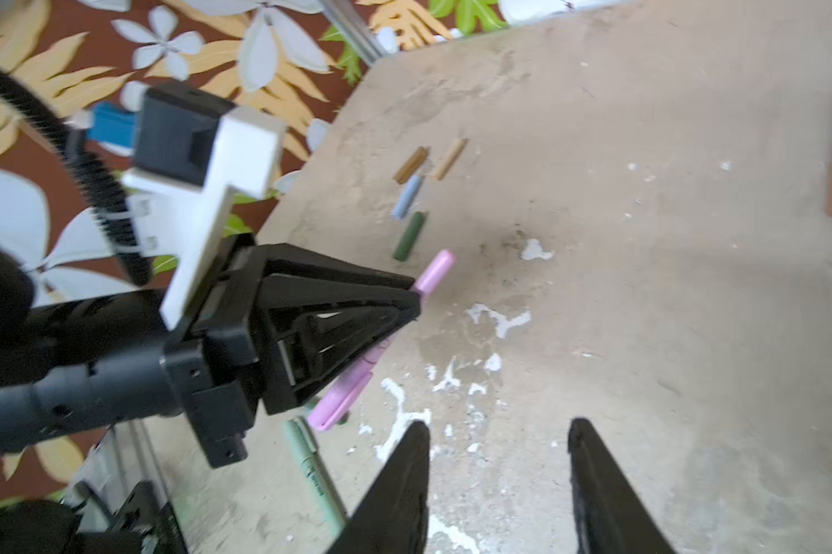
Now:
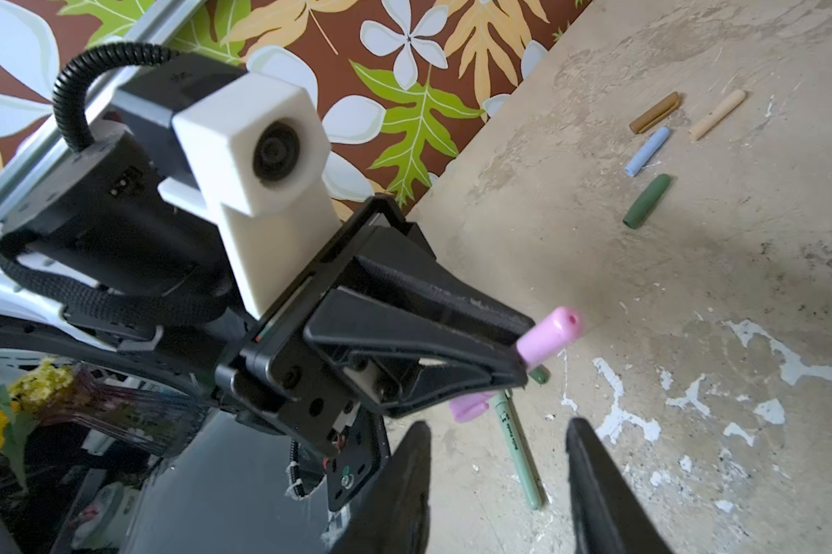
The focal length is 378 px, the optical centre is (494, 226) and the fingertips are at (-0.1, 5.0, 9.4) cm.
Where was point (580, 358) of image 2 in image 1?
[372, 385]
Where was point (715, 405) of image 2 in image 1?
[462, 376]
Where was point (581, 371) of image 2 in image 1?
[372, 397]
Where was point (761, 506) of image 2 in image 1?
[493, 434]
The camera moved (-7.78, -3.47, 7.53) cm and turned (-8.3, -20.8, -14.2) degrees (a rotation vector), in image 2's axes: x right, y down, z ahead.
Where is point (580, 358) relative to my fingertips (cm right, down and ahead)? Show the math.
Match in image 1: (372, 385)
Lens distortion: small
Corrected for the turn = (372, 385) rotated by (8.3, 20.8, 14.2) degrees = (489, 302)
Disparity in x = 489 - 580 = -91 px
Pixels from centre = 489 - 494 = -5 px
Depth = (focal length * move right - pixels from centre * move ahead) / disparity = (378 * (-7.78) - (-5) * 7.53) / (-91) = (-2940.84 - (-37.65)) / (-91) = -2903.19 / (-91) = 31.9 cm
Right of the camera: about 7.2 cm
Down from the camera: about 10.4 cm
Offset = (right, down, depth) - fingertips = (7.2, 10.4, 31.9) - (-0.1, 5.0, 9.4) = (7.3, 5.4, 22.5) cm
Between the fingers? no
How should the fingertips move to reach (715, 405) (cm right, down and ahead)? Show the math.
Match in image 1: (462, 376)
Lens distortion: small
Corrected for the turn = (462, 376) rotated by (8.3, 20.8, 14.2) degrees = (570, 323)
Disparity in x = 570 - 715 = -145 px
Pixels from centre = 570 - 494 = 76 px
Depth = (focal length * move right - pixels from centre * move ahead) / disparity = (378 * (-7.78) - 76 * 7.53) / (-145) = (-2940.84 - 572.28) / (-145) = -3513.12 / (-145) = 24.2 cm
Right of the camera: about 14.1 cm
Down from the camera: about 10.8 cm
Offset = (right, down, depth) - fingertips = (14.1, 10.8, 24.2) - (-0.1, 5.0, 9.4) = (14.2, 5.8, 14.8) cm
Between the fingers? no
